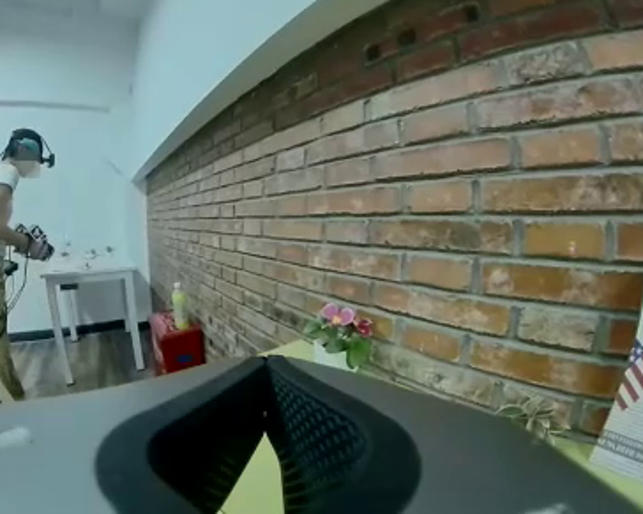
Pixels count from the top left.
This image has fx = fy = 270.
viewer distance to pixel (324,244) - 0.597 meters
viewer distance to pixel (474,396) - 0.396 meters
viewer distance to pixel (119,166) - 1.910 meters
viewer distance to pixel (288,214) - 0.669 meters
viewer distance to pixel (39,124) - 1.340 meters
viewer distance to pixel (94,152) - 1.737 meters
